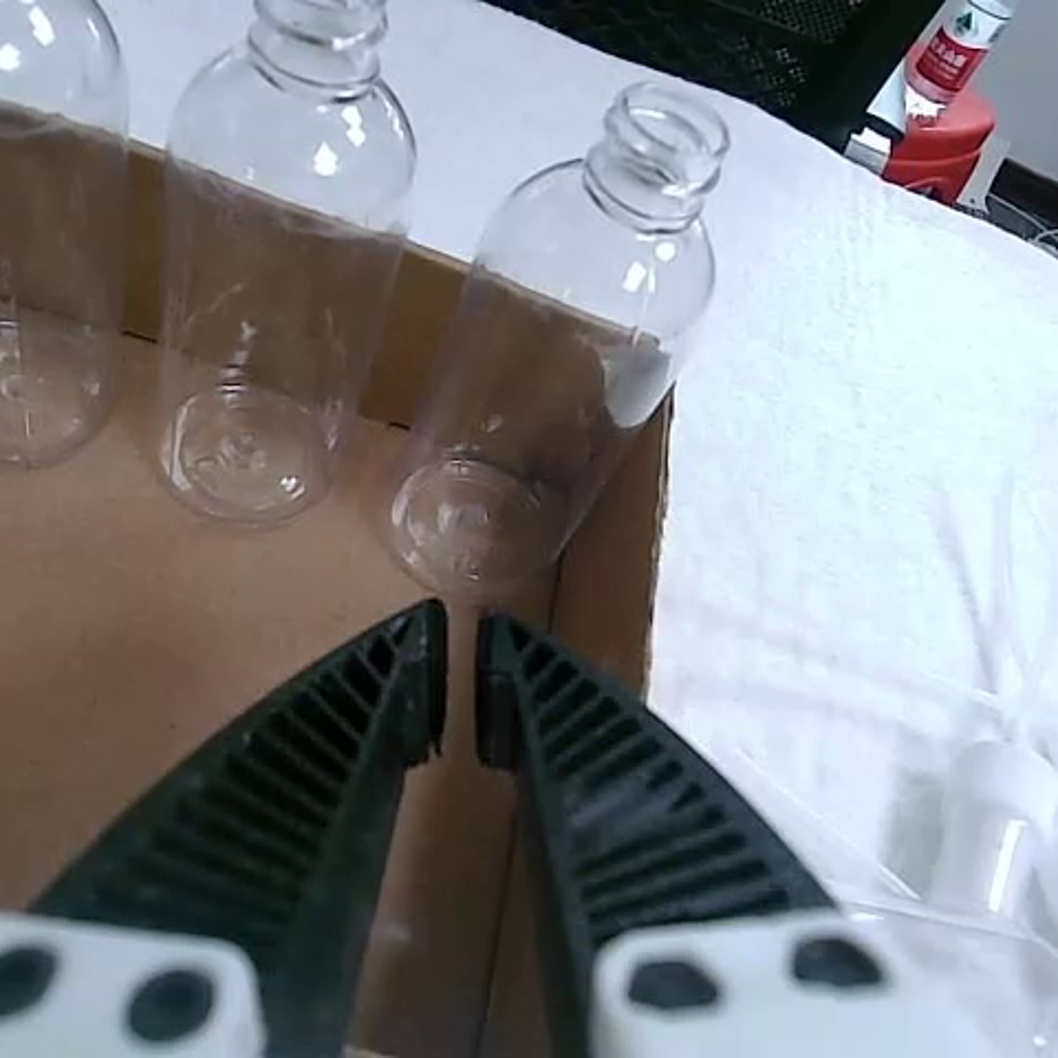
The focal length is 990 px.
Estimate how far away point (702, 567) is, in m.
0.275
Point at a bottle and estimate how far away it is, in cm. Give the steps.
Position in the image: (278, 245)
Edge pixels: (165, 255), (396, 262)
Span in pixels = √((396 − 165)² + (262 − 255)²) = 231 px
Real span ≈ 4.3 cm
Depth = focal length × real span ÷ span in pixels = 990 × 4.3 ÷ 231 = 18.4 cm
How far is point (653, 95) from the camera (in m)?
0.154
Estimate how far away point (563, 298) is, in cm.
16.8
